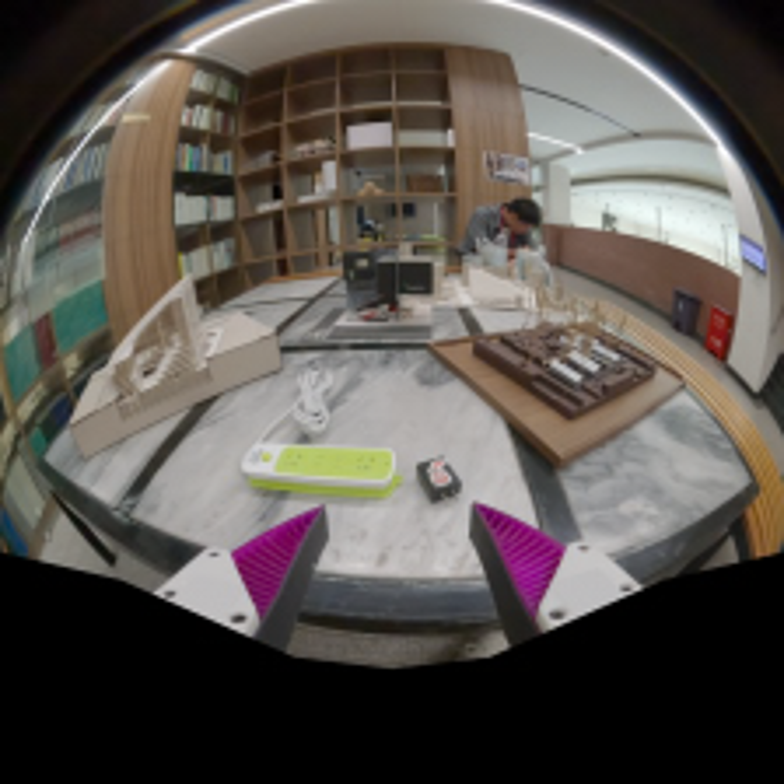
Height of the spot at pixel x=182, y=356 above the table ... 10.8 cm
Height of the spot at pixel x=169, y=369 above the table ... 9.3 cm
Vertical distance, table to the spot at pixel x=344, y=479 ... 2.9 cm
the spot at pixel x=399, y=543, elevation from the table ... 0.0 cm
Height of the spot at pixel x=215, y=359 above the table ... 7.6 cm
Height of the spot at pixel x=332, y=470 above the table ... 3.0 cm
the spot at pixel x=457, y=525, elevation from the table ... 0.0 cm
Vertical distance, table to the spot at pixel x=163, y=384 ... 7.0 cm
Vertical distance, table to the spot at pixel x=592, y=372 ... 4.7 cm
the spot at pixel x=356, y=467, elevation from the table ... 3.0 cm
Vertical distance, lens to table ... 28.4 cm
